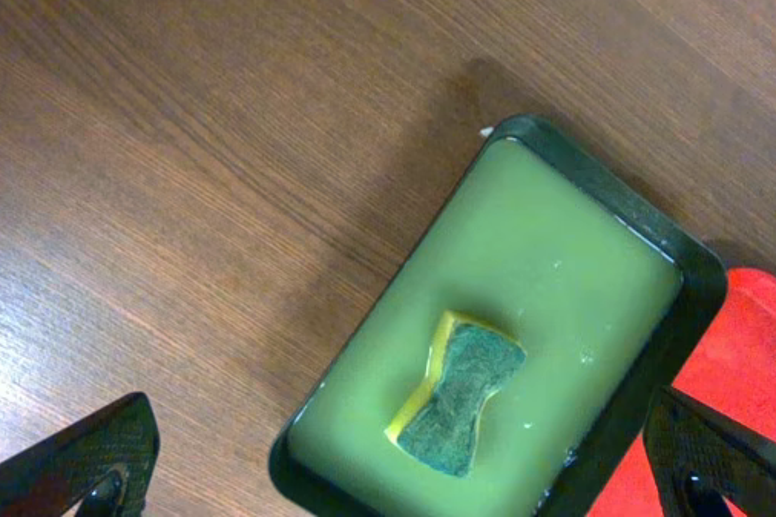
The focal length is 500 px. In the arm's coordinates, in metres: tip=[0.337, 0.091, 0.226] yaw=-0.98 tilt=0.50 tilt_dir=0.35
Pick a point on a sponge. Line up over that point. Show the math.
Sponge: at (476, 361)
Spot straight below the gripper: (356, 303)
Offset right in the image ≈ 0.075 m
Offset up in the image ≈ -0.033 m
Image right, in the arm's axes = (cos(yaw), sin(yaw)) = (cos(-0.98), sin(-0.98)) = (0.557, -0.830)
Image up, in the arm's axes = (-sin(yaw), cos(yaw)) = (0.830, 0.557)
Move = offset right × image right + offset up × image up = 0.075 × (0.557, -0.830) + (-0.033) × (0.830, 0.557) = (0.014, -0.081) m
New position = tip + move = (0.337, 0.091) + (0.014, -0.081) = (0.351, 0.010) m
Length of the move = √(0.014² + (-0.081)²) = 0.082 m
Already lined up (within 0.02 m)? 0.082 ≥ 0.02, so no
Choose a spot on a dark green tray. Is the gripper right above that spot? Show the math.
Dark green tray: at (309, 491)
Spot straight below the gripper: (356, 303)
Offset right in the image ≈ -0.029 m
Offset up in the image ≈ -0.114 m
Image right, in the arm's axes = (cos(yaw), sin(yaw)) = (cos(-0.98), sin(-0.98)) = (0.557, -0.830)
Image up, in the arm's axes = (-sin(yaw), cos(yaw)) = (0.830, 0.557)
Move = offset right × image right + offset up × image up = -0.029 × (0.557, -0.830) + (-0.114) × (0.830, 0.557) = (-0.111, -0.039) m
New position = tip + move = (0.337, 0.091) + (-0.111, -0.039) = (0.226, 0.052) m
Length of the move = √((-0.111)² + (-0.039)²) = 0.118 m
Lined up (within 0.02 m)? 0.118 ≥ 0.02, so no
